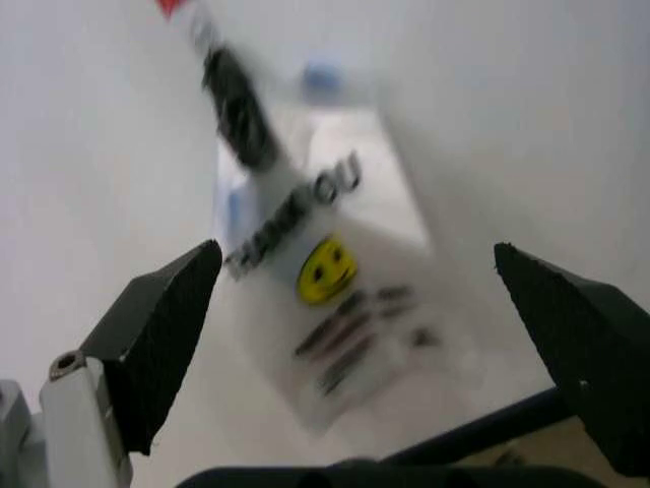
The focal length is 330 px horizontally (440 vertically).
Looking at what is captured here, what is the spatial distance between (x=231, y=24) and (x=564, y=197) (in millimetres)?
437

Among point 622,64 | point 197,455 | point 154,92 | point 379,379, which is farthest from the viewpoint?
point 197,455

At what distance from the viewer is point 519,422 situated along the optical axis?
1.705 feet

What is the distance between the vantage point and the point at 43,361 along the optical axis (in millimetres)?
661

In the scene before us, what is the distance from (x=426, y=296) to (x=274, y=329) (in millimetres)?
228

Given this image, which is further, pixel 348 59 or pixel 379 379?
pixel 379 379

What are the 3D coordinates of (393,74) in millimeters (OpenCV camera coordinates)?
(85, -151, 385)

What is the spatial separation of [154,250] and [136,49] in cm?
22.3

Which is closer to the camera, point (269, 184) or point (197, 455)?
point (269, 184)

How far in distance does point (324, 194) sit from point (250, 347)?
230mm

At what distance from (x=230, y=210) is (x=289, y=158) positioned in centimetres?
10.4

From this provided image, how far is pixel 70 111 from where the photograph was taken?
1.522 feet

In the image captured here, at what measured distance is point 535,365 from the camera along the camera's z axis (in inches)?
19.14

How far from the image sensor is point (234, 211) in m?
0.449

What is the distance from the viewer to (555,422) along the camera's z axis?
508mm

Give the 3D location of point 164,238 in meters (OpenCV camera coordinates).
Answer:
(-0.245, -0.010, 0.513)

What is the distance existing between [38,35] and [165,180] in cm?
20.6

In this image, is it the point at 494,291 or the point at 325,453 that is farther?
the point at 325,453

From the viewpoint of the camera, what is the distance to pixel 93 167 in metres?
0.490

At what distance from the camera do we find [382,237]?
1.257 ft

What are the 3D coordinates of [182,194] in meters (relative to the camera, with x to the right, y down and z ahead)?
(-0.203, -0.057, 0.483)

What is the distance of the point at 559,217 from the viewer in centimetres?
41.0

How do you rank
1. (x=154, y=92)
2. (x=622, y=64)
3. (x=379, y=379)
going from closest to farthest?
(x=622, y=64), (x=154, y=92), (x=379, y=379)
